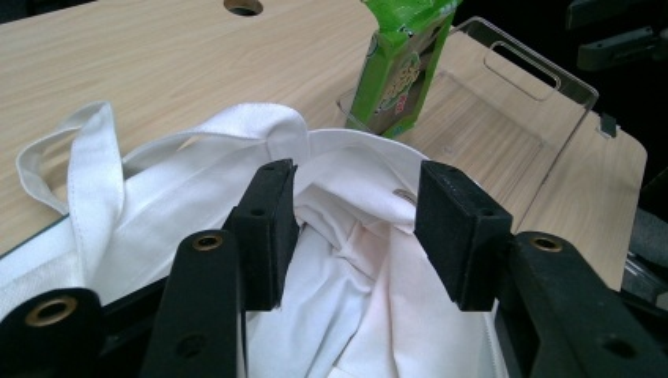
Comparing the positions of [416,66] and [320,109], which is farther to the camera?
[320,109]

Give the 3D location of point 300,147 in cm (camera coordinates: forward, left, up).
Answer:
(19.9, 2.0, 2.4)

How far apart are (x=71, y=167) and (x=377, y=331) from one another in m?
0.20

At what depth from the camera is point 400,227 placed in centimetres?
21.8

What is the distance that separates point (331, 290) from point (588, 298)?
0.629 feet

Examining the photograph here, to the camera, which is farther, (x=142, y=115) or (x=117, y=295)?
(x=142, y=115)

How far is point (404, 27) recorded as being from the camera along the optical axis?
21.6cm

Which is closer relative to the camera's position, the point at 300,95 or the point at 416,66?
the point at 416,66

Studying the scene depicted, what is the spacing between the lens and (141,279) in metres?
0.17

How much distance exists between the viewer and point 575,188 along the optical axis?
380 mm

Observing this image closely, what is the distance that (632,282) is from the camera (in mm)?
1169

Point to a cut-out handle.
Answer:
(520,66)

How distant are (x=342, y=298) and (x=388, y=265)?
0.04m

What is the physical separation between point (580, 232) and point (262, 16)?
0.44 meters

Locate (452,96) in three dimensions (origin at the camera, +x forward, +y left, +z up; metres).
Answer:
(0.424, -0.148, 0.115)

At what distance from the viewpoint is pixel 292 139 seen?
7.49 inches

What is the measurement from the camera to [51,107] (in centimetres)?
28.5

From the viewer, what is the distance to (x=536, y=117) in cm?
44.1
